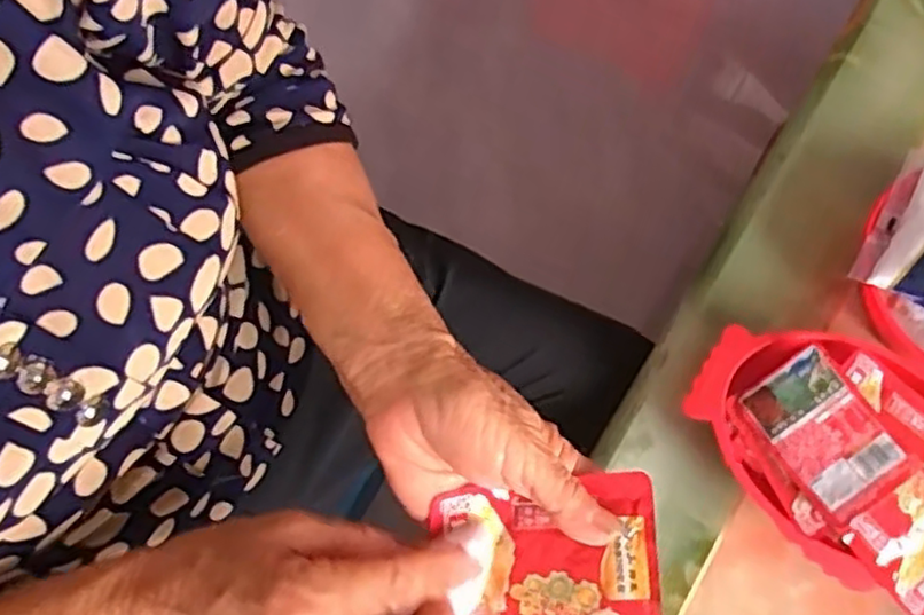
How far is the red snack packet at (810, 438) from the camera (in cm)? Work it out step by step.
Edges: (767, 376), (868, 504)
True size ≈ 10.5 cm
Size in pixels = √((868 − 767)² + (504 − 376)²) = 163 px
Focal length ≈ 770 px
Depth = focal length × true size ÷ size in pixels = 770 × 10.5 ÷ 163 = 49.6 cm
